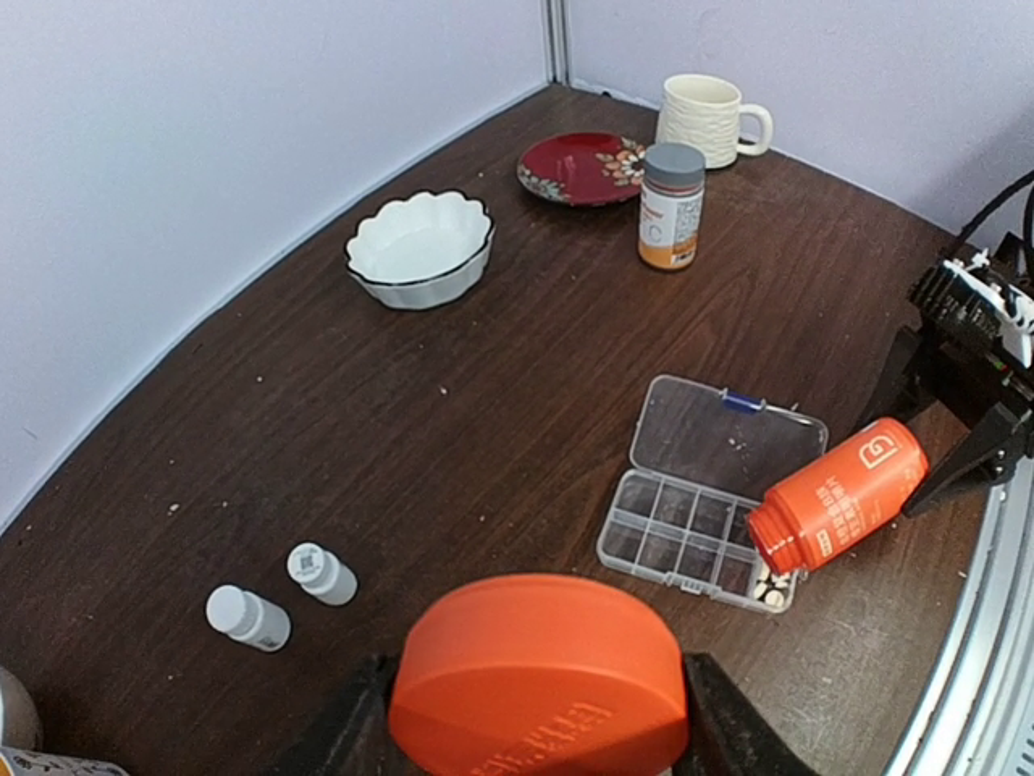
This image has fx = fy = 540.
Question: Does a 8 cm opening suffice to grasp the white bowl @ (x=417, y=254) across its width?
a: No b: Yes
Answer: a

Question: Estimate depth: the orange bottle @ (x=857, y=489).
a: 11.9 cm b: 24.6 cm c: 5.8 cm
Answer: b

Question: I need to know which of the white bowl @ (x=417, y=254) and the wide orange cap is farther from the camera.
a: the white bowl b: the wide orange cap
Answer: a

